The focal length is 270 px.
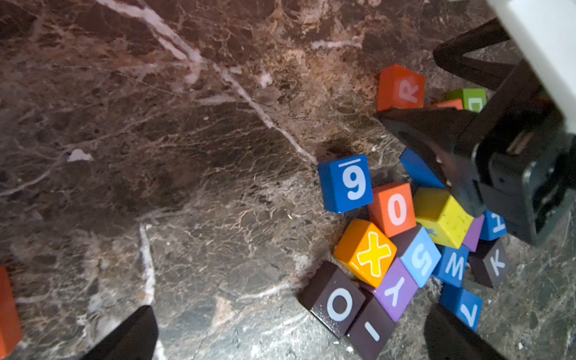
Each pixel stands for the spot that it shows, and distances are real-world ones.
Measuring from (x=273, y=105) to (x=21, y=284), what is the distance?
0.465ft

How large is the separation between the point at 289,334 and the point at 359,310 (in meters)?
0.05

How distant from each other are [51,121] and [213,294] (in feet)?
0.36

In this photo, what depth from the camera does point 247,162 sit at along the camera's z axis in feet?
0.52

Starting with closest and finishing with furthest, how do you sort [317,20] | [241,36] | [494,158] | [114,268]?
[494,158] < [114,268] < [241,36] < [317,20]

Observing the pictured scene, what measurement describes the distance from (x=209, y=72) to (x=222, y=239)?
87mm

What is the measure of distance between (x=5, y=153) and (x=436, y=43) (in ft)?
0.94

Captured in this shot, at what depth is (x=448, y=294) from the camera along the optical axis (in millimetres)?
223

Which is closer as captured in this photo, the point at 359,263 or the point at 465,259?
the point at 359,263

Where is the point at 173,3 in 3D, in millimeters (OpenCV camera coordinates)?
(-61, -87, 140)

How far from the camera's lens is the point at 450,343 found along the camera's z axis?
3.31 inches

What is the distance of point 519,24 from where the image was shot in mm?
89

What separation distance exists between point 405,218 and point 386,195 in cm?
2.3

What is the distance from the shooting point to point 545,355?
29.9 cm

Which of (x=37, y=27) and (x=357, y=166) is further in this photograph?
(x=357, y=166)

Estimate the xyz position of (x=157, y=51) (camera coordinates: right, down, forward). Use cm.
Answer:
(-6.7, -6.2, 13.8)

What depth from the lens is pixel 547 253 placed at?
0.991 ft

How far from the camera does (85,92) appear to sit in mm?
126

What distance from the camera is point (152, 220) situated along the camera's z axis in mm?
139

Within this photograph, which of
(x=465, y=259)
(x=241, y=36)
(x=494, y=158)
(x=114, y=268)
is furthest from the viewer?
(x=465, y=259)

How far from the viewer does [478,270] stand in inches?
9.29

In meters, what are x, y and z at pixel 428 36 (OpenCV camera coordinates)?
(0.117, -0.112, 0.221)

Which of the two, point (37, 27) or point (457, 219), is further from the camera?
point (457, 219)
